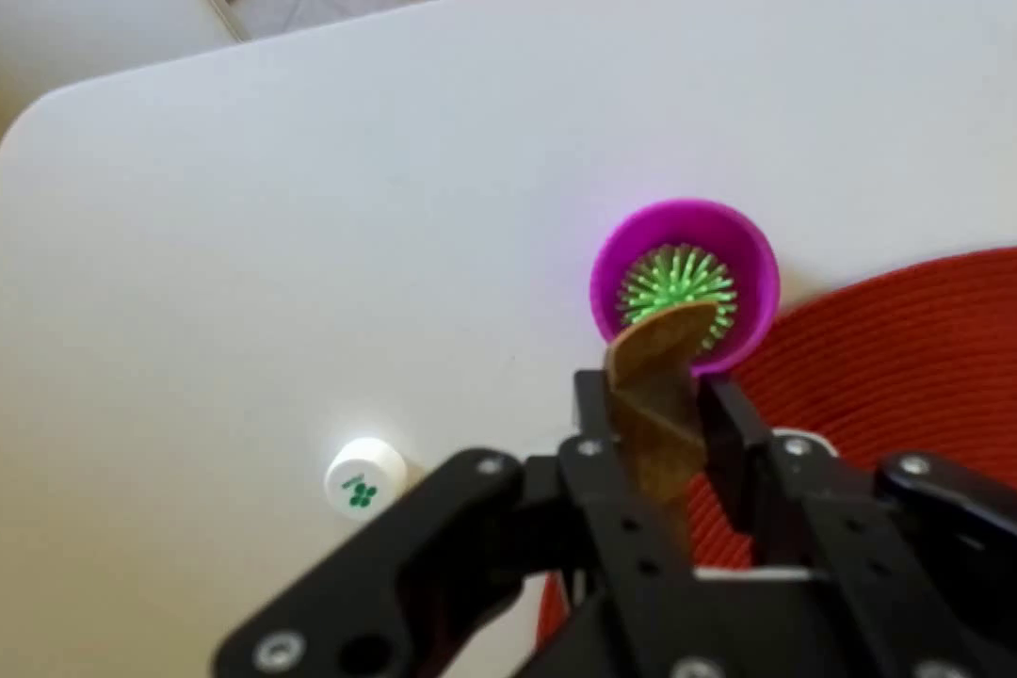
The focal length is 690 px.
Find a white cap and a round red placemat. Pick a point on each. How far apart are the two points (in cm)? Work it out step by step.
White cap: pixel (368, 472), depth ≈ 26.9 cm
Round red placemat: pixel (959, 359), depth ≈ 25.0 cm
Offset across the image ≈ 22.2 cm
Depth offset = 26.9 − 25.0 = 1.9 cm
Distance = √(offset across the image² + depth offset²) = √(22.2² + 1.9²) = 22.3 cm
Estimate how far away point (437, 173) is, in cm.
24.8
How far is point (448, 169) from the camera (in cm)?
24.7
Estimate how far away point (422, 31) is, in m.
0.24
